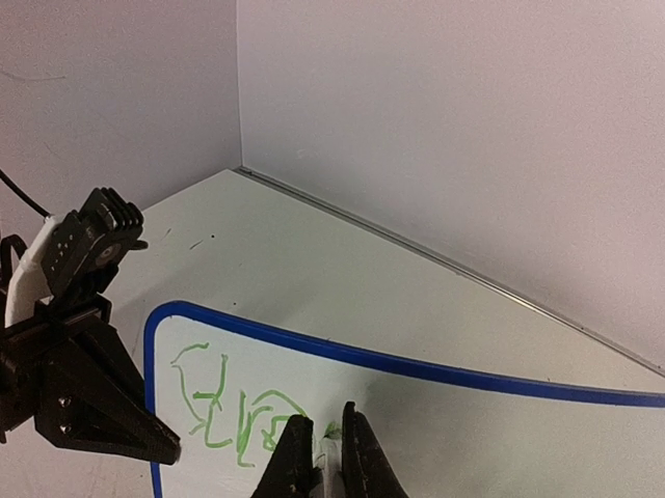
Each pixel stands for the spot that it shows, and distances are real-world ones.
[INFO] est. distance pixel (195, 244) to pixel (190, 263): 1.6in
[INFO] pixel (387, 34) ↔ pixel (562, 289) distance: 16.4in
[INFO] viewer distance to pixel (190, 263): 18.3in
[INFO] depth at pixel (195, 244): 19.5in
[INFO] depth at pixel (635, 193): 11.8in
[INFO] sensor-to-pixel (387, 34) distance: 15.9in
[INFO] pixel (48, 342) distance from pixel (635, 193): 21.0in
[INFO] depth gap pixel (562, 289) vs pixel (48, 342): 11.0in
